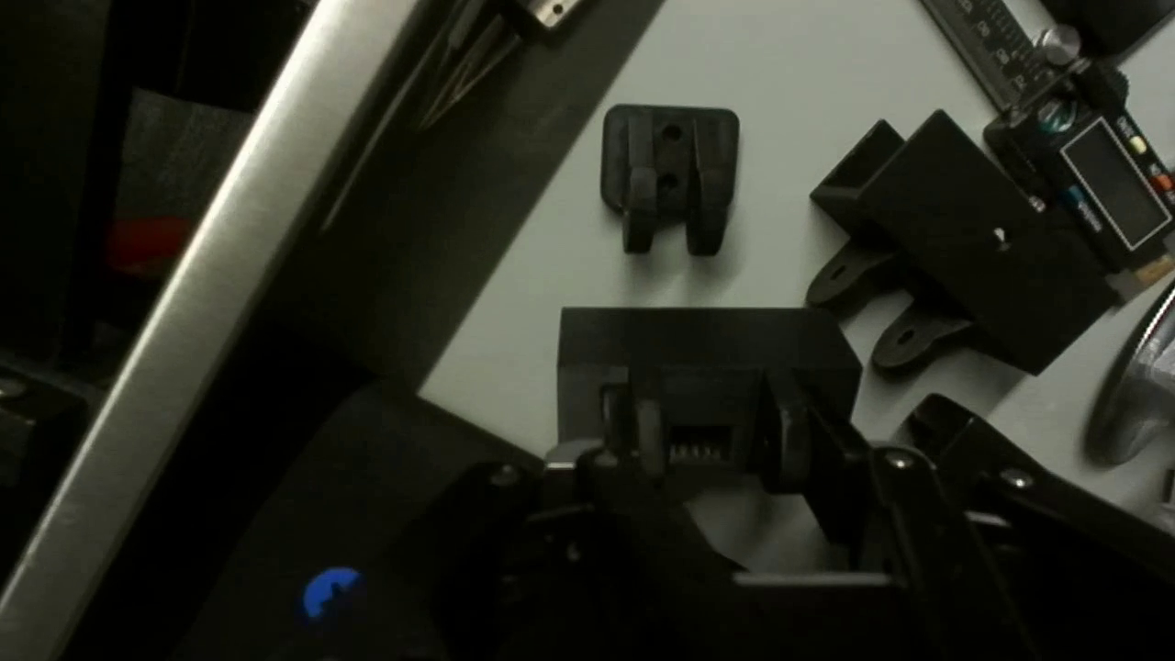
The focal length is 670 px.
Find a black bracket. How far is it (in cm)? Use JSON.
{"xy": [671, 145], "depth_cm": 19.4}
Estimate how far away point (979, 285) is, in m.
0.186
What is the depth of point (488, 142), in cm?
20.1
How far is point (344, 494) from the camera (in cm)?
19.3
